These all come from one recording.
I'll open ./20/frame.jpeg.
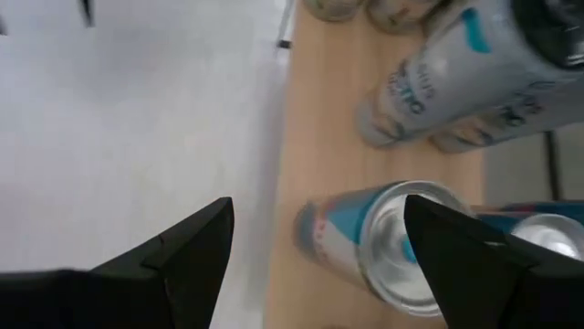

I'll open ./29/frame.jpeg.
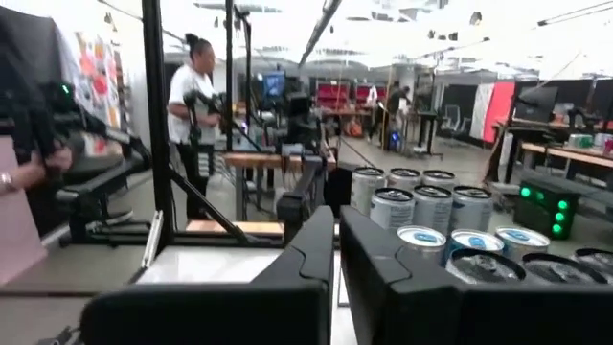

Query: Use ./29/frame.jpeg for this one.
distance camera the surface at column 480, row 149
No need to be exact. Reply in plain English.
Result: Close to 482 cm.
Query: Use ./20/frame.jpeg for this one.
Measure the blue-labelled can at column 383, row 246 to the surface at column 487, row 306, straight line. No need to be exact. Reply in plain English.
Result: 5 cm
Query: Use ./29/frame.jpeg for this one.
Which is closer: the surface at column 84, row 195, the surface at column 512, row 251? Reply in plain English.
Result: Closer: the surface at column 512, row 251
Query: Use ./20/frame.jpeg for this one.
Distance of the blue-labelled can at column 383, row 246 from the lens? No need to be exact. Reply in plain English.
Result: 12 cm, roughly.
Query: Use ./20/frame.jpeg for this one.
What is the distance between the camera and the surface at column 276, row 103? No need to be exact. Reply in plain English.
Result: Approximately 42 cm.
